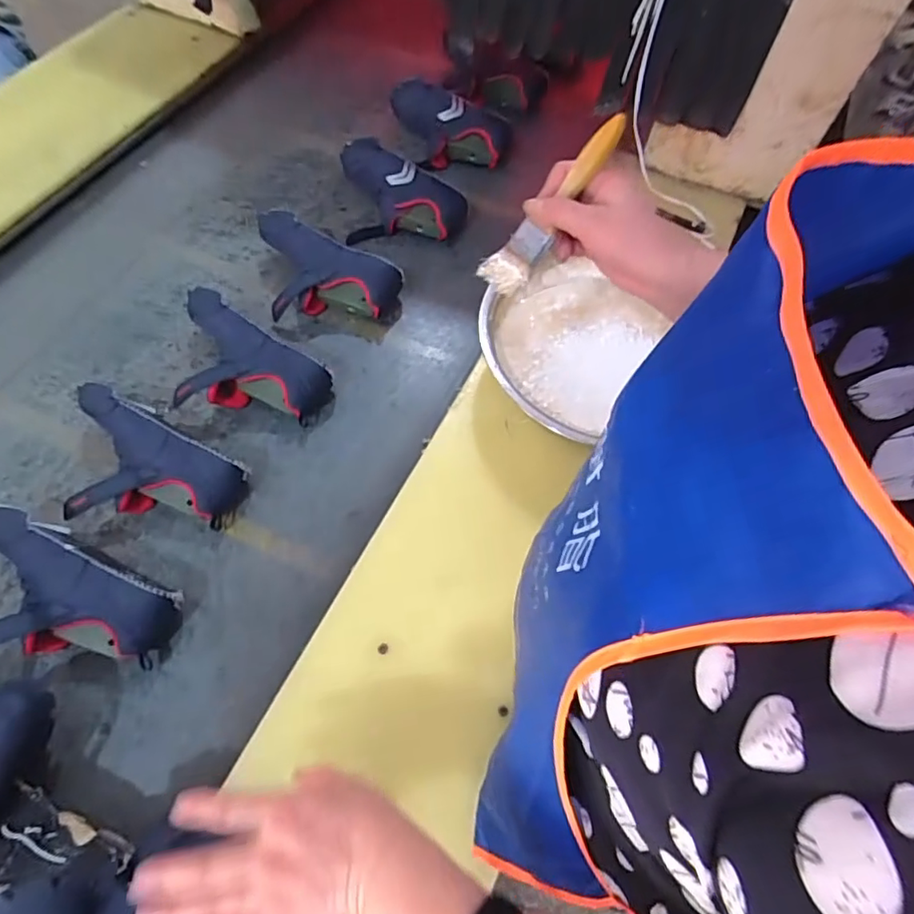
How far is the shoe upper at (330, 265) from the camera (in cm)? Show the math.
Edge pixels: (272, 302), (398, 302)
Real size across the line of sight ≈ 19.5 cm
Size in pixels = 398 − 272 = 126 px
Focal length ≈ 570 px
Distance = focal length × real size / size in pixels = 570 × 19.5 / 126 = 88.2 cm
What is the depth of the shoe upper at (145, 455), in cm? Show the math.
Edge pixels: (65, 500), (244, 500)
Real size across the line of sight ≈ 22.2 cm
Size in pixels = 244 − 65 = 179 px
Distance = focal length × real size / size in pixels = 570 × 22.2 / 179 = 70.7 cm
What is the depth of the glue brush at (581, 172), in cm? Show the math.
Edge pixels: (626, 122), (487, 283)
Real size across the line of sight ≈ 17.3 cm
Size in pixels = √((626 − 487)² + (283 − 122)²) = 213 px
Distance = focal length × real size / size in pixels = 570 × 17.3 / 213 = 46.3 cm
